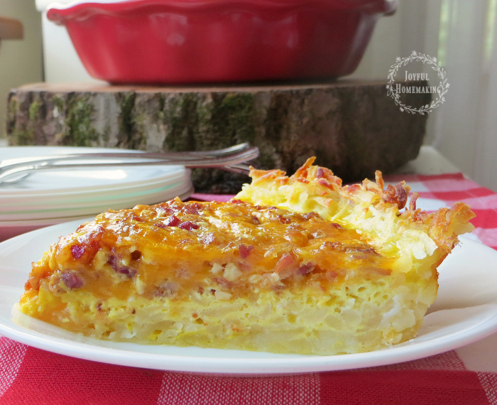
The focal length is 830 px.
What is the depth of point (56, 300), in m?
0.231
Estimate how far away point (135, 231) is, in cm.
23.1
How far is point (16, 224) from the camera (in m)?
0.298
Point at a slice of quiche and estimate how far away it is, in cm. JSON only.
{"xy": [253, 270], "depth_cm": 22.6}
